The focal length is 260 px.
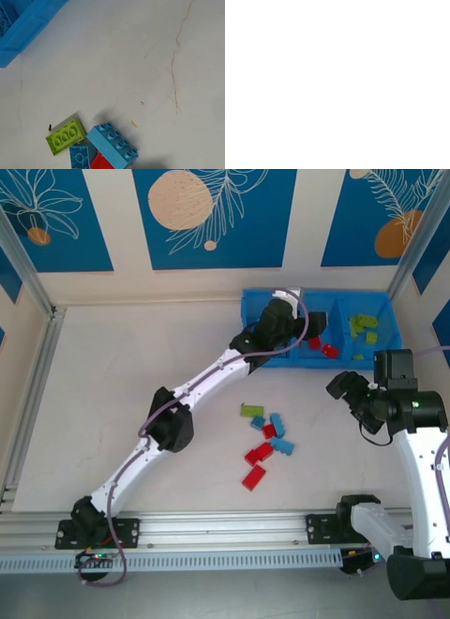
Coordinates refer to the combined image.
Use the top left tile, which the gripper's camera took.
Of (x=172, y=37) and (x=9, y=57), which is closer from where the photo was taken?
(x=172, y=37)

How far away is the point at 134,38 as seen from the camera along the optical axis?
0.333 metres

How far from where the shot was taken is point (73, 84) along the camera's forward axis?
1.254 feet

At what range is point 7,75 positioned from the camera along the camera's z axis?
452mm

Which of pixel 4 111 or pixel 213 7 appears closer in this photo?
pixel 213 7

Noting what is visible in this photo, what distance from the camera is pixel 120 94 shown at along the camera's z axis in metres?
0.344

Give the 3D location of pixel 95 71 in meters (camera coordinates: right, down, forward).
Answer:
(-0.023, -0.017, 0.362)

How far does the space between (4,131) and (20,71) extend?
11.3cm

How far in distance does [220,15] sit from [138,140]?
0.176m

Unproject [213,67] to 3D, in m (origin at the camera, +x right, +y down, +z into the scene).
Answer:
(0.111, -0.019, 0.285)

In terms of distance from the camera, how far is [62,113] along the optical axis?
1.290 ft

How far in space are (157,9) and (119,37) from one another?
0.193 ft

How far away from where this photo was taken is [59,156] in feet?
1.305

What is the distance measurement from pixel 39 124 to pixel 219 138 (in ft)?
0.889

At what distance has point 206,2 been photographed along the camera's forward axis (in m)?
0.288

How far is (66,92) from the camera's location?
0.389 meters
